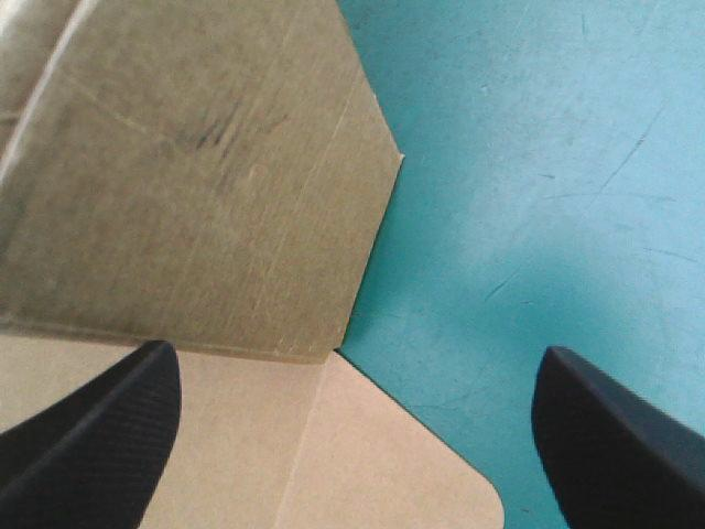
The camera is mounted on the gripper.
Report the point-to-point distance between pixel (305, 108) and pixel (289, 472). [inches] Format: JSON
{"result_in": 7.6}

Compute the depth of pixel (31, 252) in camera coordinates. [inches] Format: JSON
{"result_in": 3.6}

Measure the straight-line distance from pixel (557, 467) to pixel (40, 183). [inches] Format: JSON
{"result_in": 4.3}

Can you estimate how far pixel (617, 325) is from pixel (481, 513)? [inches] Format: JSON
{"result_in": 4.0}

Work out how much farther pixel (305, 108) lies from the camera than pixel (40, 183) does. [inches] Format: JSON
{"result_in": 2.6}

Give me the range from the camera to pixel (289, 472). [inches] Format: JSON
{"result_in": 10.7}

